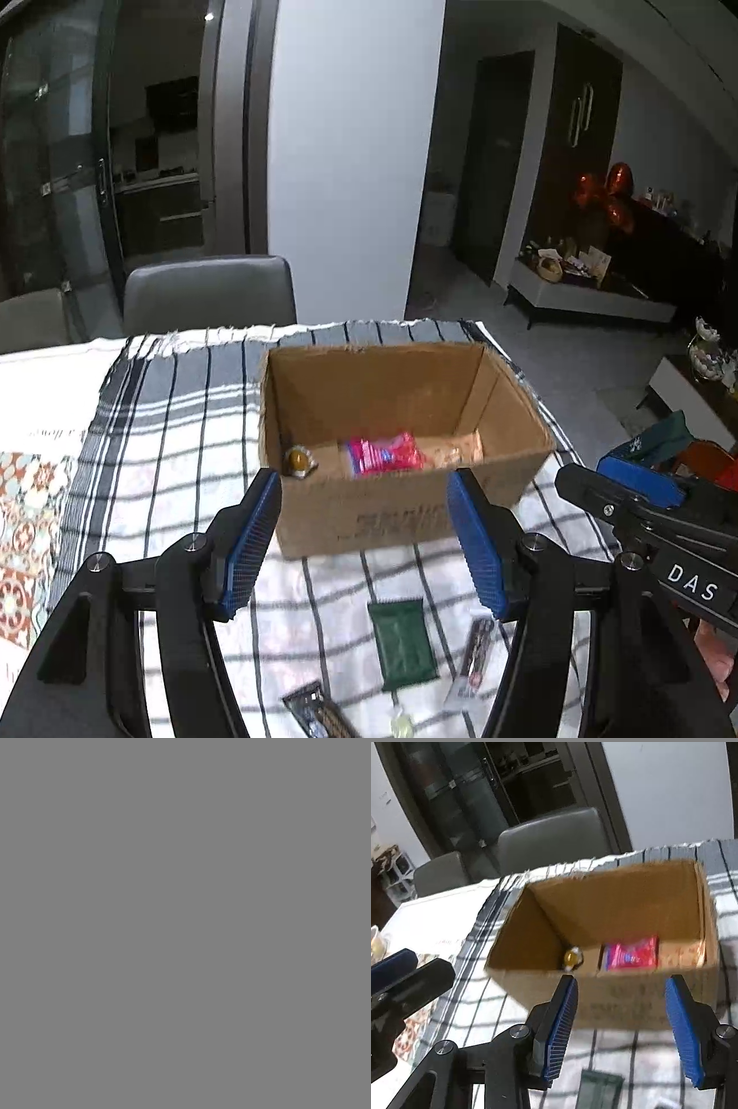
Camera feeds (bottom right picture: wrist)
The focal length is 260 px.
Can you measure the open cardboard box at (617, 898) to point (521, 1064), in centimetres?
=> It comes to 28.8cm.
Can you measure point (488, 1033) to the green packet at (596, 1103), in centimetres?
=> It comes to 22.0cm.
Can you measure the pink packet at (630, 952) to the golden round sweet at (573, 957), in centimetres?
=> It comes to 9.3cm.
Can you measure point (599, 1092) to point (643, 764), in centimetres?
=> It comes to 129.6cm.
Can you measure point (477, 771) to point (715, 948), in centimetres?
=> It comes to 173.1cm.
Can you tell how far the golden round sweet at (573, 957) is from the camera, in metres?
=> Depth: 0.414m.
